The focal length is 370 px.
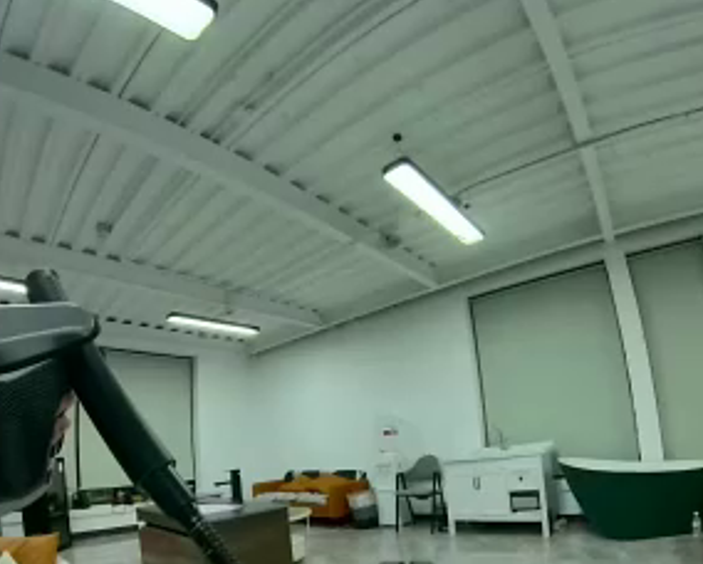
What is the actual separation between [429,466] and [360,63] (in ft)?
12.285

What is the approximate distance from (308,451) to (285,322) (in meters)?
1.901

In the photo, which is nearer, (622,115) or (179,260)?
(622,115)

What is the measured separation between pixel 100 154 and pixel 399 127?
1.965 metres

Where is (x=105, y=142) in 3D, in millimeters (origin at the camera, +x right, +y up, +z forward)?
(-1574, 948, 2259)

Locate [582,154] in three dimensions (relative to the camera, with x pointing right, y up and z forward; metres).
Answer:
(1.540, 0.946, 2.305)

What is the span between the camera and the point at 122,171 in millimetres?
2536

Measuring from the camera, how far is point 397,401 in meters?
4.385

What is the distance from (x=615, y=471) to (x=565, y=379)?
1200mm

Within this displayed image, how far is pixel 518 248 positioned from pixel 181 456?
5457 mm

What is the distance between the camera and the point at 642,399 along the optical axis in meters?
2.667

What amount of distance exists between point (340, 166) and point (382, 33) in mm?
1056

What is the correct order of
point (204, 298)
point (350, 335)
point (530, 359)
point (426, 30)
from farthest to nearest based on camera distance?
point (350, 335), point (204, 298), point (530, 359), point (426, 30)

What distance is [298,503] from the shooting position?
402.1cm

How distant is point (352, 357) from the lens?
501.5cm

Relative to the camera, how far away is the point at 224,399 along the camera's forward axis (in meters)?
5.598

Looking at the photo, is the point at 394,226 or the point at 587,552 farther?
the point at 394,226

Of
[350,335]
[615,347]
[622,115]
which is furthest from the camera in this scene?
[350,335]

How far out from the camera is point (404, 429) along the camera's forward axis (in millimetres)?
4204

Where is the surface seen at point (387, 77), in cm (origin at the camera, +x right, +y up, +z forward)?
(17.6, 115.2, 205.8)

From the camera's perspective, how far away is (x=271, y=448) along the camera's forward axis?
5.525 m

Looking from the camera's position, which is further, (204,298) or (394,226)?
(204,298)

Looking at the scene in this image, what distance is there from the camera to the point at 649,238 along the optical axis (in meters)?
3.074
